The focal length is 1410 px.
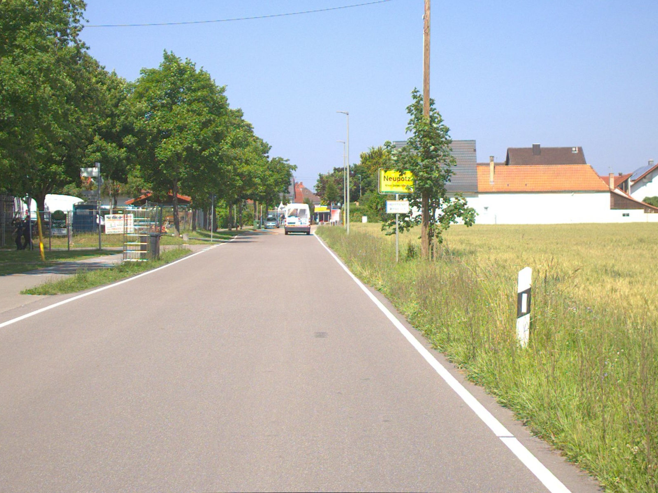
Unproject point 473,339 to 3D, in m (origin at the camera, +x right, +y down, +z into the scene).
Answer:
(1.62, 1.03, 15.80)

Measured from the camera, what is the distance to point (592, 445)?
29.1 ft

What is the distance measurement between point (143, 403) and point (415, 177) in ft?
86.1

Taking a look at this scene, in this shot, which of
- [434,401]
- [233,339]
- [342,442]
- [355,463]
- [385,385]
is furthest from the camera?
[233,339]

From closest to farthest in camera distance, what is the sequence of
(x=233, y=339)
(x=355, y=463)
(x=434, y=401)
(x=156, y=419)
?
(x=355, y=463) < (x=156, y=419) < (x=434, y=401) < (x=233, y=339)

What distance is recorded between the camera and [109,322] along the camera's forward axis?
67.4 ft

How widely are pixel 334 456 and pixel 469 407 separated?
2622 millimetres

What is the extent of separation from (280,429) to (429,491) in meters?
2.49

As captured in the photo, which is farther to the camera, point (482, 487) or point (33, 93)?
point (33, 93)

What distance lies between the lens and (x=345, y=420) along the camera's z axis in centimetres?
1091

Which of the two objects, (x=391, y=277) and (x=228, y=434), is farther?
(x=391, y=277)

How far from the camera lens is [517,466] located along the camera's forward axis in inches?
343

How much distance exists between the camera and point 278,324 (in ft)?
66.0

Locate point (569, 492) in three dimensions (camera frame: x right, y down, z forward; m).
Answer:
(1.36, 1.39, 8.01)

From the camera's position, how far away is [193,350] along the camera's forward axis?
16479mm

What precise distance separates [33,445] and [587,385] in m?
4.14

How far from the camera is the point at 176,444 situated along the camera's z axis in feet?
31.6

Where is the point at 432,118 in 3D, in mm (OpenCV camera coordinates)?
(2775, -3395, 37648)

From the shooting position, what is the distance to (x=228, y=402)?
11.8m

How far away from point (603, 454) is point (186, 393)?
16.0ft

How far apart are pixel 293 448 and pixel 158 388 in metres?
3.52

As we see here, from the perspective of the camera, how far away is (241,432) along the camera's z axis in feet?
33.3

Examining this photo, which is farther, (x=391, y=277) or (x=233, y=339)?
(x=391, y=277)
